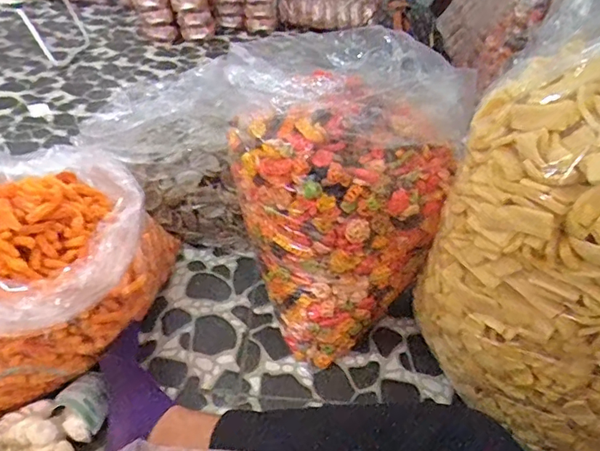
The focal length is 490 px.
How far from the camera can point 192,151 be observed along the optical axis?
1.00m

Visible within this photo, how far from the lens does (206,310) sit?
95.2 centimetres

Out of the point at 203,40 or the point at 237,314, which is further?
the point at 203,40

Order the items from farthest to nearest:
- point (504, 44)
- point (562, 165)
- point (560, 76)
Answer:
point (504, 44), point (560, 76), point (562, 165)

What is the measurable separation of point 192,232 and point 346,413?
485mm

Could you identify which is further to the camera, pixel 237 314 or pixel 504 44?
pixel 504 44

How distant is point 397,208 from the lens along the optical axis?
2.485 ft

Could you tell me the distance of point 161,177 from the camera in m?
1.00

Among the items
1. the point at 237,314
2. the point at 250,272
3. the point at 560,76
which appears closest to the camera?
the point at 560,76

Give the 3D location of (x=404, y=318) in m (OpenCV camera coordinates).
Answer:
(0.205, 0.182, 0.961)

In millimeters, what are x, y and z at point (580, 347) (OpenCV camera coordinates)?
(328, 143, 578)

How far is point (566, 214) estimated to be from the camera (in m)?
0.51

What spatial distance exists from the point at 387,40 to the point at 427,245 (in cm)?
35.7

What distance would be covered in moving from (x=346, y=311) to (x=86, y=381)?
17.16 inches

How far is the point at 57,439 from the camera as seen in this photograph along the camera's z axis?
2.287ft

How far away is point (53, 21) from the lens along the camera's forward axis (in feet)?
6.46

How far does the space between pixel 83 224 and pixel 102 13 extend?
64.98 inches

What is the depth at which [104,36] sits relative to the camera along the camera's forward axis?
188.3cm

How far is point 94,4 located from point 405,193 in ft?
6.37

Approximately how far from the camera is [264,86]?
715mm

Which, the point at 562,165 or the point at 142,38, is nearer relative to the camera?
the point at 562,165

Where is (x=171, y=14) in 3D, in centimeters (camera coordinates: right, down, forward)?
(-49.0, -80.4, 188.4)

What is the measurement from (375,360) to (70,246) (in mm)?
552
